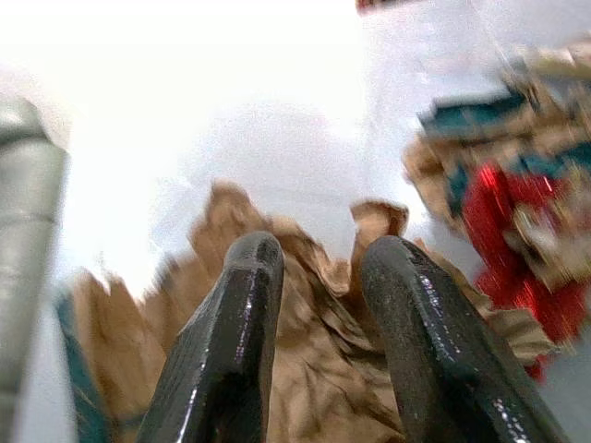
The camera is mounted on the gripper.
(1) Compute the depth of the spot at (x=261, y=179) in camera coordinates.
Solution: 0.269m
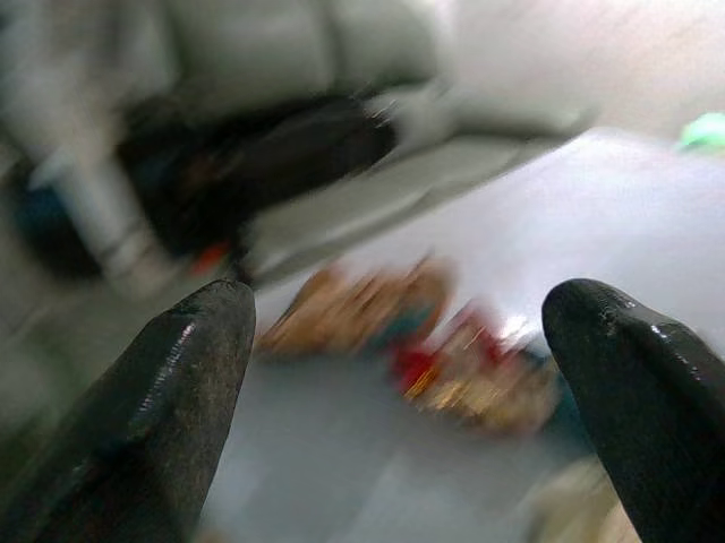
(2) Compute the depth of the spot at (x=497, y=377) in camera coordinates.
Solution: 0.233m
